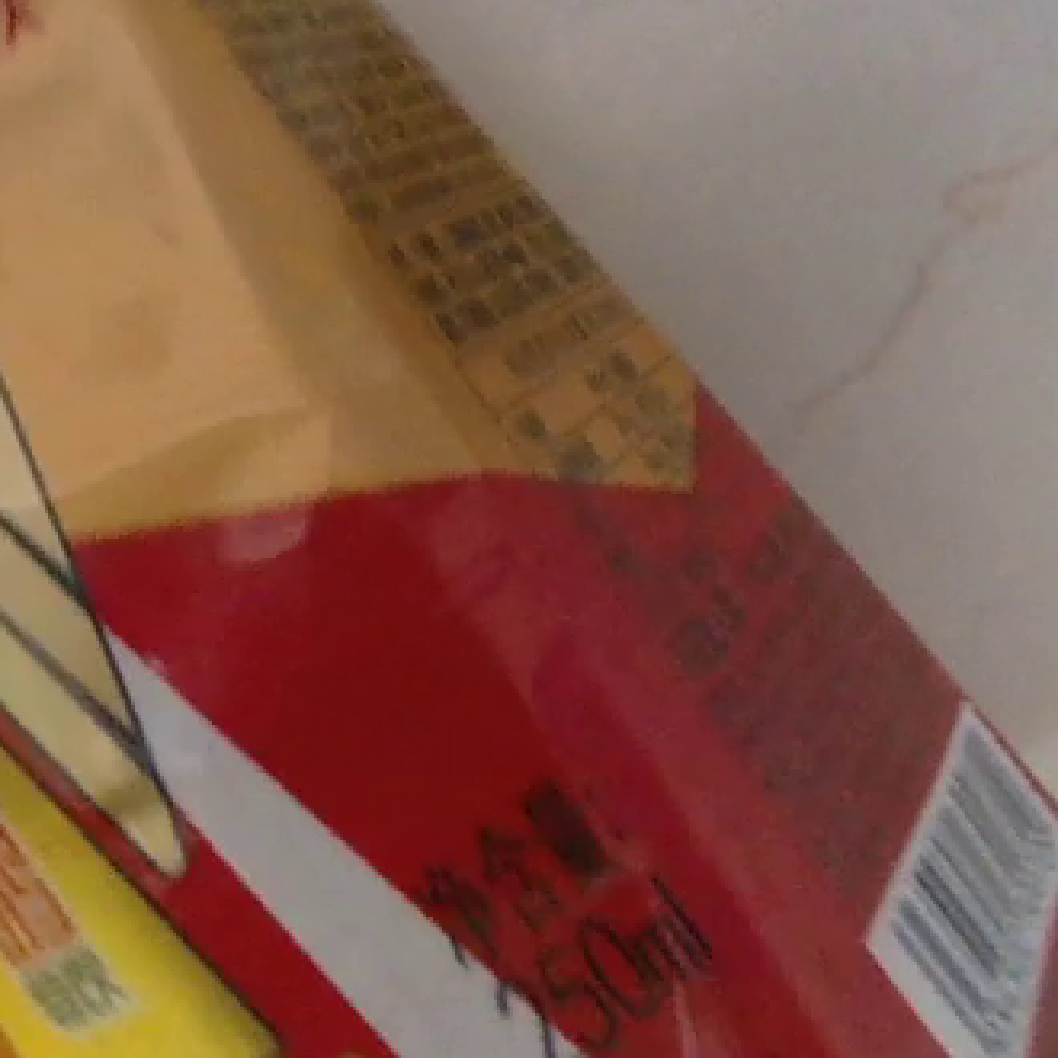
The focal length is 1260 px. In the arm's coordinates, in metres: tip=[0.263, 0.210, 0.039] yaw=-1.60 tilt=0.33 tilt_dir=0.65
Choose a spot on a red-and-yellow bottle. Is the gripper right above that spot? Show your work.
Red-and-yellow bottle: at (421, 716)
Spot straight below the gripper: (492, 969)
Error right in the picture ~ 0.002 m
Error up in the picture ~ 0.029 m
Picture right, in the arm's axes = (cos(yaw), sin(yaw)) = (cos(-1.60), sin(-1.60)) = (-0.029, -1.000)
Picture up, in the arm's axes = (-sin(yaw), cos(yaw)) = (1.000, -0.029)
Move = error right * picture right + error up * picture up = 0.002 * (-0.029, -1.000) + 0.029 * (1.000, -0.029) = (0.029, -0.003) m
Goal = tip + move = (0.263, 0.210) + (0.029, -0.003) = (0.292, 0.207) m
Distance to move = sqrt(0.029**2 + (-0.003)**2) = 0.029 m
Lined up (within 0.02 m)? 0.029 >= 0.02, so no
